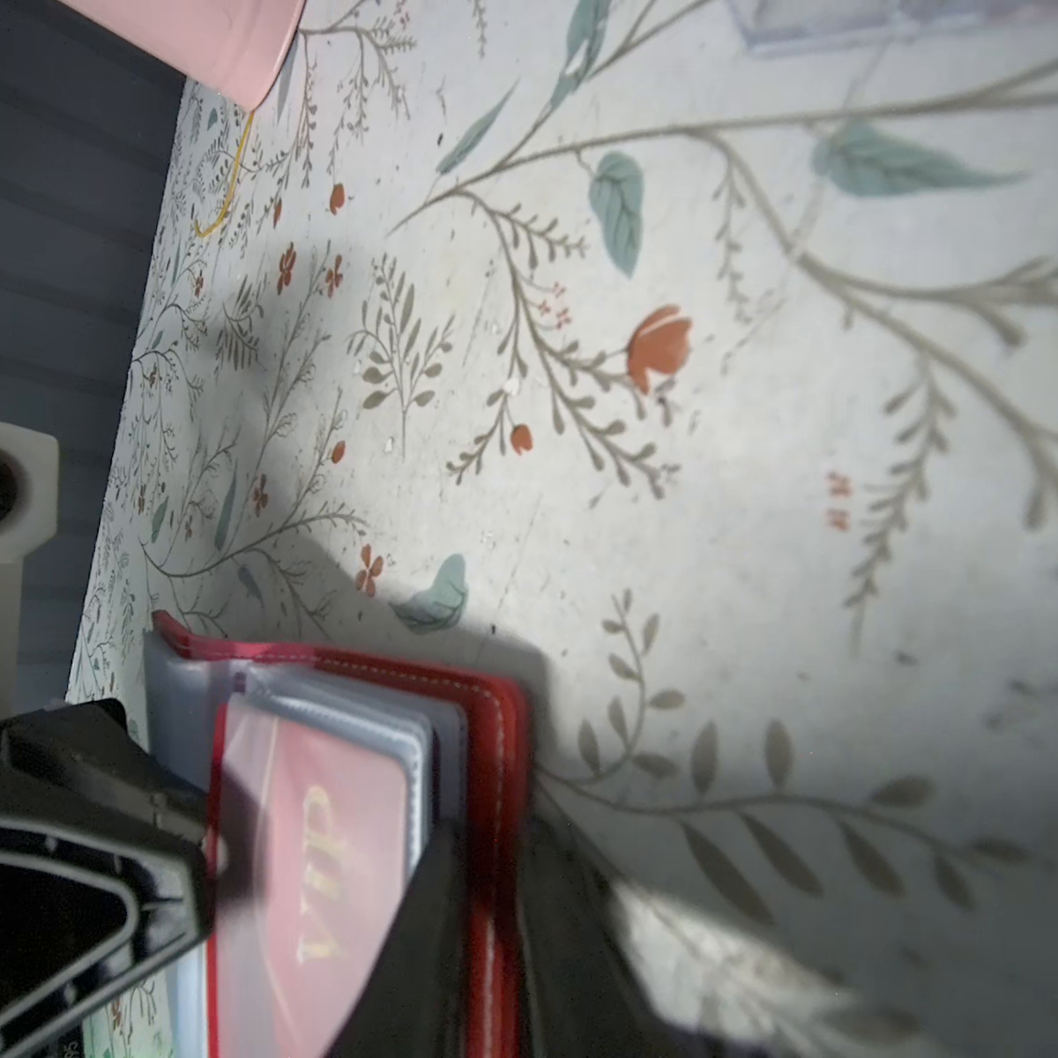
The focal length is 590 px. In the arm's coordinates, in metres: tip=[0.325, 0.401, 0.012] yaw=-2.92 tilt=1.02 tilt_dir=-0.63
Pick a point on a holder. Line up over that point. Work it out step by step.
Holder: pixel (497, 733)
Where the gripper would land: (503, 857)
Error right in the picture ≈ 0.004 m
Error up in the picture ≈ 0.019 m
Picture right, in the arm's axes = (cos(yaw), sin(yaw)) = (cos(-2.92), sin(-2.92)) = (-0.976, -0.220)
Picture up, in the arm's axes = (-sin(yaw), cos(yaw)) = (0.220, -0.976)
Move = error right × picture right + error up × picture up = 0.004 × (-0.976, -0.220) + 0.019 × (0.220, -0.976) = (0.000, -0.019) m
Goal = tip + move = (0.325, 0.401) + (0.000, -0.019) = (0.325, 0.382) m
Length of the move = √(0.000² + (-0.019)²) = 0.019 m
Lined up before moving (within 0.02 m)? 0.019 < 0.02, so yes
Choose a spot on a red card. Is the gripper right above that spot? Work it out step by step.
Red card: pixel (312, 853)
Where the gripper would land: (503, 857)
Error right in the picture ≈ -0.027 m
Error up in the picture ≈ -0.001 m
Picture right, in the arm's axes = (cos(yaw), sin(yaw)) = (cos(-2.92), sin(-2.92)) = (-0.976, -0.220)
Picture up, in the arm's axes = (-sin(yaw), cos(yaw)) = (0.220, -0.976)
Move = error right × picture right + error up × picture up = -0.027 × (-0.976, -0.220) + (-0.001) × (0.220, -0.976) = (0.026, 0.007) m
Goal = tip + move = (0.325, 0.401) + (0.026, 0.007) = (0.351, 0.408) m
Length of the move = √(0.026² + 0.007²) = 0.027 m
Lined up (within 0.02 m)? 0.027 ≥ 0.02, so no
